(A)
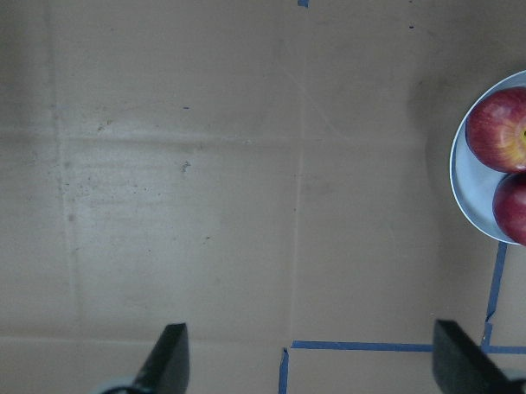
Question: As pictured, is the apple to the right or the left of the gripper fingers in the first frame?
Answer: right

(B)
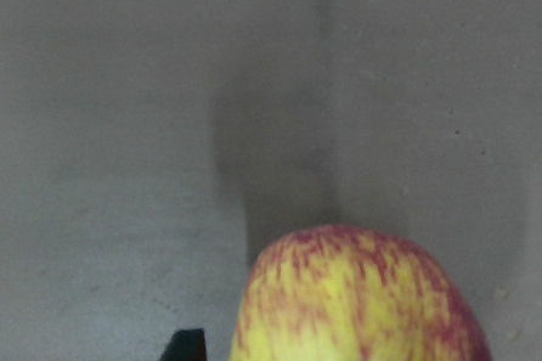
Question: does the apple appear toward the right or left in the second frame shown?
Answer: right

